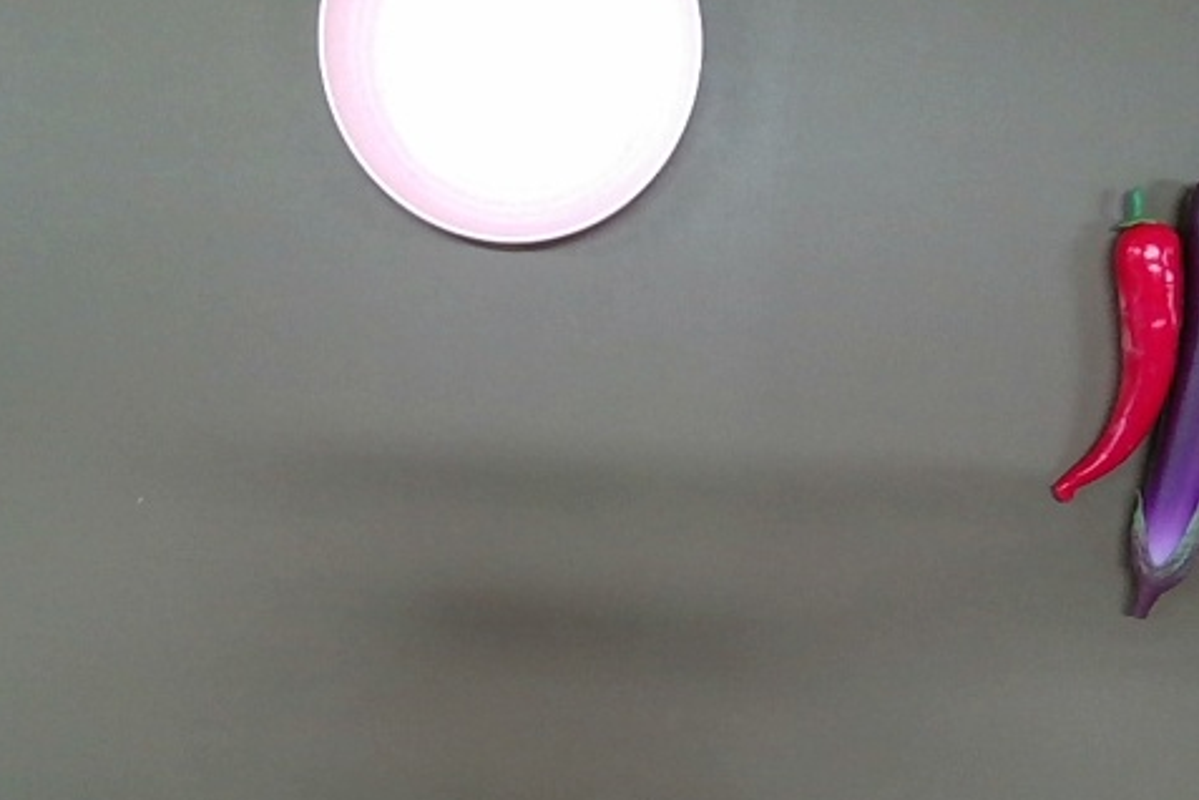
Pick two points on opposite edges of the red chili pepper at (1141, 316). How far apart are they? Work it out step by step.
Actual span ≈ 14.0 cm
Edge pixels: (1102, 476), (1165, 225)
Span in the image = √((1165 - 1102)² + (476 - 225)²) = 259 px
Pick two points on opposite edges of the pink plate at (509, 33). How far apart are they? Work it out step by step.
Actual span ≈ 19.6 cm
Edge pixels: (320, 47), (700, 47)
Span in the image = 700 - 320 = 380 px
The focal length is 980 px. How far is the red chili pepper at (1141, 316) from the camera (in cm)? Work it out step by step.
Distance = focal length · actual span / span in the image = 980 · 14.0 / 259 = 53.0 cm
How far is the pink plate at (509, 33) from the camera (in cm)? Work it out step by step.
Distance = focal length · actual span / span in the image = 980 · 19.6 / 380 = 50.5 cm
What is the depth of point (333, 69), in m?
0.503
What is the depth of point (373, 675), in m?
0.594
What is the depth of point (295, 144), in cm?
53.2
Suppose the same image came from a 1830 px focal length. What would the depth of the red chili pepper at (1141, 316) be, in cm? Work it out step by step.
Distance = focal length · actual span / span in the image = 1830 · 14.0 / 259 = 98.9 cm
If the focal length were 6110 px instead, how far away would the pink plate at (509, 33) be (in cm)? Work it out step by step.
Distance = focal length · actual span / span in the image = 6110 · 19.6 / 380 = 315.1 cm
